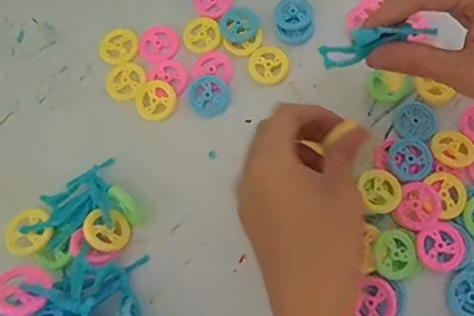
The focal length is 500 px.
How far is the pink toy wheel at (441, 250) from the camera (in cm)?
31.4
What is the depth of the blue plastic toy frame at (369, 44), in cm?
27.4
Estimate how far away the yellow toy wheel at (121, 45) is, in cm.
37.7
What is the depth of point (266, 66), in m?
0.368
